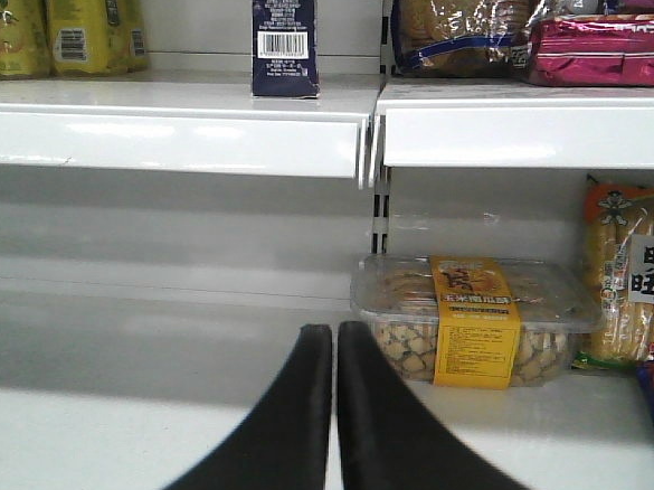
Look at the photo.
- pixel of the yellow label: (472, 323)
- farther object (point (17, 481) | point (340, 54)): Point (340, 54)
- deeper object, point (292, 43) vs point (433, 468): Point (292, 43)
